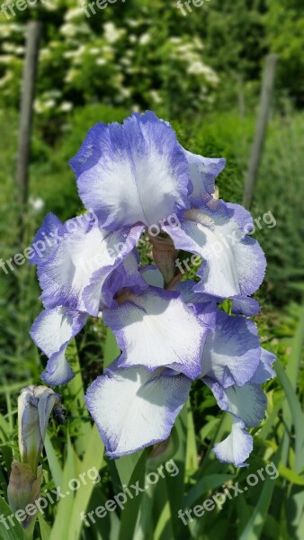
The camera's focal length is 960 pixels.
I'm about to grab the purple and white iris bloom. How wide is it in inches?
The purple and white iris bloom: about 6.4in.
I'm about to grab the ruffled petal at 132,172. How wide is it in inches?
The ruffled petal at 132,172: about 3.1in.
I need the length of the purple and white iris bloom. In inches, please.
That's around 9.5in.
What is the true 3D distance from the purple and white iris bloom at 147,295 to the ruffled petal at 132,172 in inches?
Estimated: 3.5in.
Depth of the ruffled petal at 132,172 from the viewer in inches?
About 25.6in from the camera.
